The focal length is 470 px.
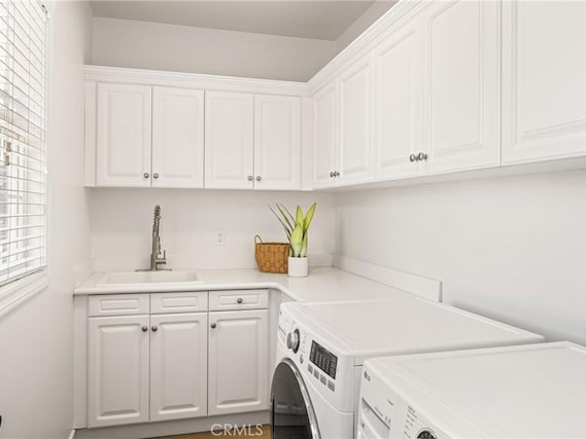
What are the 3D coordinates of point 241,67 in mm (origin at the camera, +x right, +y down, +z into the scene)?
(-373, -1106, 3387)

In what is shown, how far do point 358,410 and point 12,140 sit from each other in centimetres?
130

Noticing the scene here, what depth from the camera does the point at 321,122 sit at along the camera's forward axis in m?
3.00

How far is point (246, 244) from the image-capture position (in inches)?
132

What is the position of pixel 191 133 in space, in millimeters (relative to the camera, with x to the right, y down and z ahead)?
(-645, -548, 2965)

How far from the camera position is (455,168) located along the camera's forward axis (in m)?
1.60

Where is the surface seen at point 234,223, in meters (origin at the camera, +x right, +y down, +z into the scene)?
(-0.42, 0.03, 3.34)

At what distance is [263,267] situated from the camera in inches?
122

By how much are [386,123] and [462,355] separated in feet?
3.85

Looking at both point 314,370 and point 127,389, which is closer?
point 314,370

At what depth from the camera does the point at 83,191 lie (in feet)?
9.17

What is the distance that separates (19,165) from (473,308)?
1.77 metres

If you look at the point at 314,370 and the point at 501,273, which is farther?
the point at 501,273

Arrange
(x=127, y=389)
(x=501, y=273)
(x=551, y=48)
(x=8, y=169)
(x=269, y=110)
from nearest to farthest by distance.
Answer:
(x=551, y=48)
(x=8, y=169)
(x=501, y=273)
(x=127, y=389)
(x=269, y=110)

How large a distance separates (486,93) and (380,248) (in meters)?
1.43

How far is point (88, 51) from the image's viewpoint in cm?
295

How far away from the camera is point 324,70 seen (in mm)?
2817

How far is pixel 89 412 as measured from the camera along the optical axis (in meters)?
2.52

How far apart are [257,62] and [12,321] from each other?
8.33 ft

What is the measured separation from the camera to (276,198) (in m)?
3.41

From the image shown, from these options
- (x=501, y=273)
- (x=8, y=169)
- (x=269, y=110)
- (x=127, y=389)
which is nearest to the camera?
(x=8, y=169)

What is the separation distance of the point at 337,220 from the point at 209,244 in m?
0.95
